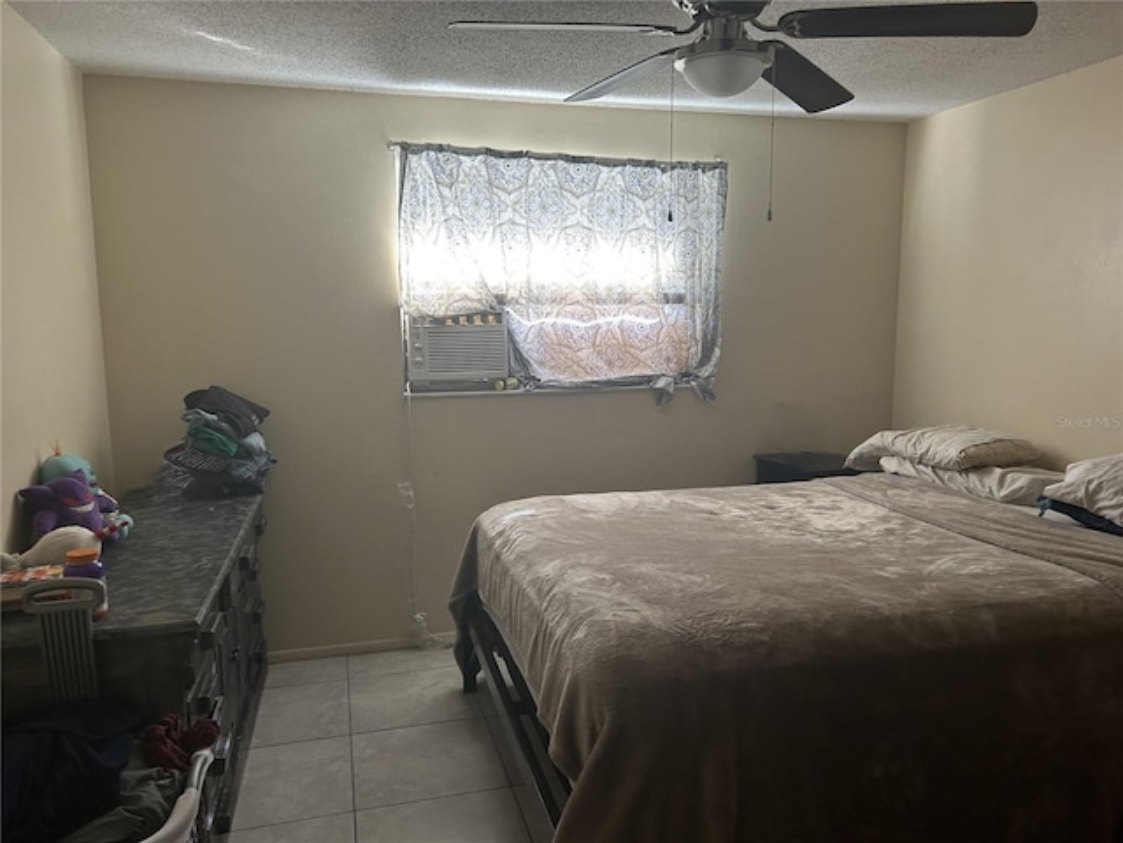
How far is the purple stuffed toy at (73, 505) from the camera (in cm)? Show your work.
Opposite edges: (22, 504), (117, 504)
True span ≈ 27.7 cm
Span in the image = 117 - 22 = 95 px
Focal length ≈ 800 px
Depth = focal length * true span / span in the image = 800 * 27.7 / 95 = 233.3 cm
